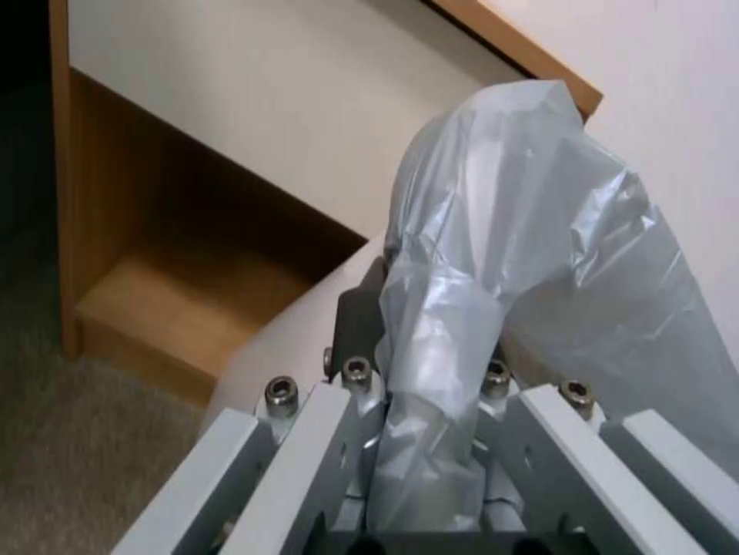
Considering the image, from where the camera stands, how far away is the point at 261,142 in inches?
11.83

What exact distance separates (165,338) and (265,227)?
23.1cm

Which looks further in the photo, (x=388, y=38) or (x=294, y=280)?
(x=294, y=280)

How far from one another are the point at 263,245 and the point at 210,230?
0.081 meters

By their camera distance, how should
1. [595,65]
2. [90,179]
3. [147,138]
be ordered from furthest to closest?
[595,65]
[147,138]
[90,179]

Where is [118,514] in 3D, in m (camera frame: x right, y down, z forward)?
(-0.265, 0.190, 0.396)

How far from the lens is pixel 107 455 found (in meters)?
0.421

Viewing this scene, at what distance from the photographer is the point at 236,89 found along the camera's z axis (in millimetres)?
284

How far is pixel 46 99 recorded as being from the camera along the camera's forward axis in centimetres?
45.6

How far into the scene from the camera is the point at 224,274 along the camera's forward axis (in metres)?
0.543

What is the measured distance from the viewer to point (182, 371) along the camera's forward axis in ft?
1.489

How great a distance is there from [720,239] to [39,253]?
3.534ft

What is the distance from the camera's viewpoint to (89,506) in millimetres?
390

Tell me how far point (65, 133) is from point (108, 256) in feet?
0.522

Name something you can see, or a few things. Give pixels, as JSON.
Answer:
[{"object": "trash can", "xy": [285, 346]}]

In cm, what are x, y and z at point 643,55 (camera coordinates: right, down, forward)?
(40.5, -24.4, 55.2)

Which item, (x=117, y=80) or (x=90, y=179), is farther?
(x=90, y=179)

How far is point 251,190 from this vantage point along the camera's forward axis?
2.059 feet
